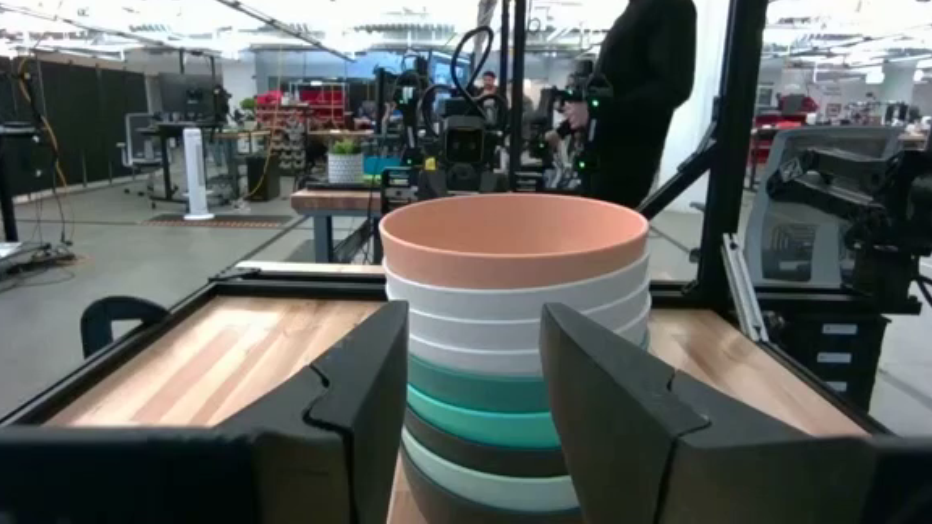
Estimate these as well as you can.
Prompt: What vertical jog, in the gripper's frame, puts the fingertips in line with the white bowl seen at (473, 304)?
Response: Shift 0.056 meters down.

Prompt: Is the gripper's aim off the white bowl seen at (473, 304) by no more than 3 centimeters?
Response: No.

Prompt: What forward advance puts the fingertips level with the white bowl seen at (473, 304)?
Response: The white bowl seen at (473, 304): 0.119 meters.

